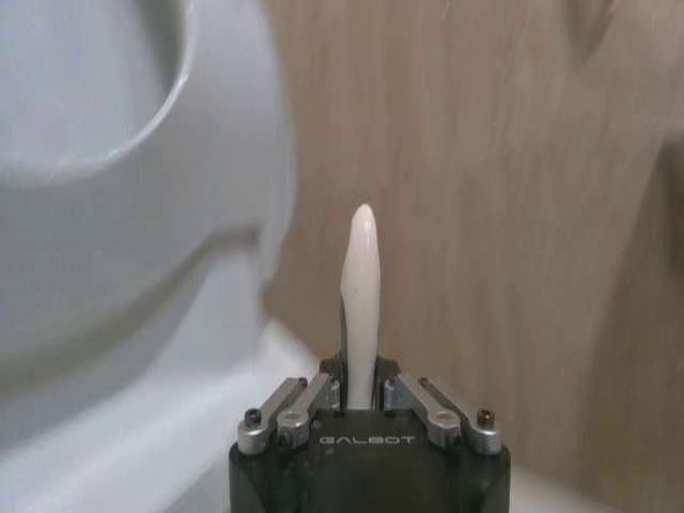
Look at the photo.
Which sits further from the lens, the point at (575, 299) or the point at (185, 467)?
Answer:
the point at (575, 299)
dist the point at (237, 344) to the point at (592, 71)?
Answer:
48.1 cm
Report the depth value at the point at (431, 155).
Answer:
52.1 cm
